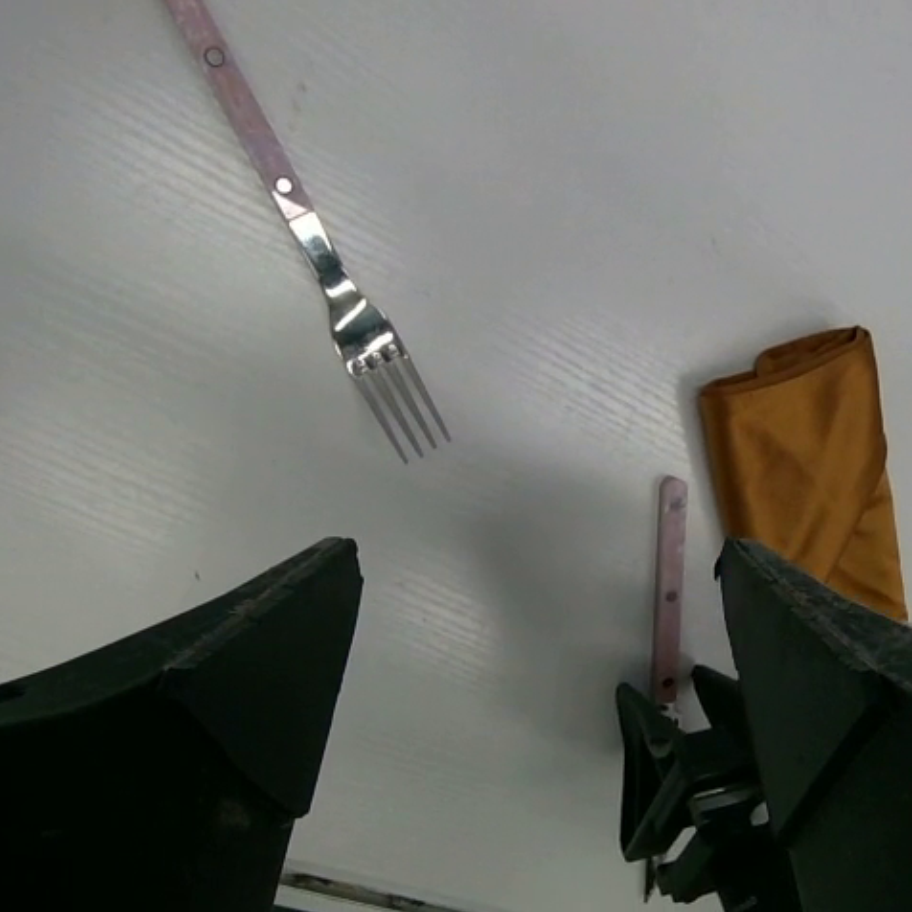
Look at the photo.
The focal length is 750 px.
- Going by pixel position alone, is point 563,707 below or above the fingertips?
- Below.
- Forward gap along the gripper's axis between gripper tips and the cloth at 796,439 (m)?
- 0.151 m.
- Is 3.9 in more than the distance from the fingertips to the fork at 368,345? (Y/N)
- N.
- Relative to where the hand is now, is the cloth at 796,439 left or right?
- Right.
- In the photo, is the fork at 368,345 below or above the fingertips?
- Above.
